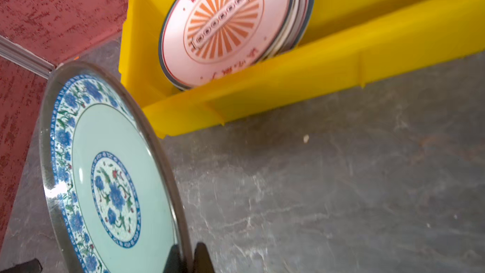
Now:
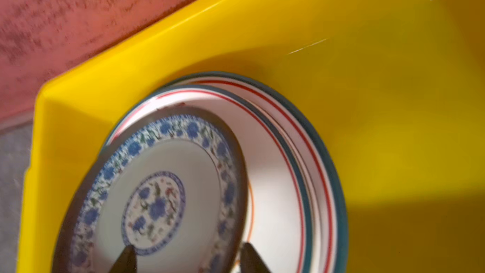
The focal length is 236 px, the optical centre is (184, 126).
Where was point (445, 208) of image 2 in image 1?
[387, 6]
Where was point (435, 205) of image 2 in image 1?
[381, 6]
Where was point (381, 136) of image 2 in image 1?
out of view
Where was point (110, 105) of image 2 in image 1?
out of view
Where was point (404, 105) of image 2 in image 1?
out of view
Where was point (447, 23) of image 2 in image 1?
out of view
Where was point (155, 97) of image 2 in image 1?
out of view
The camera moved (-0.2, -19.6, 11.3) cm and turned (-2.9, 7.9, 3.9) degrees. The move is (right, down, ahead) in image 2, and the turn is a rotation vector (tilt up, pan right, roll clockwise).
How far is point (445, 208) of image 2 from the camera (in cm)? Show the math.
Match in image 1: (387, 6)
Lens distortion: small, but non-square pixels can throw off triangulation
Depth by eye: about 15.5 cm
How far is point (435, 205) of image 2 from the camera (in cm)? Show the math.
Match in image 1: (381, 6)
Lens distortion: small, but non-square pixels can throw off triangulation
Depth by eye: about 15.8 cm
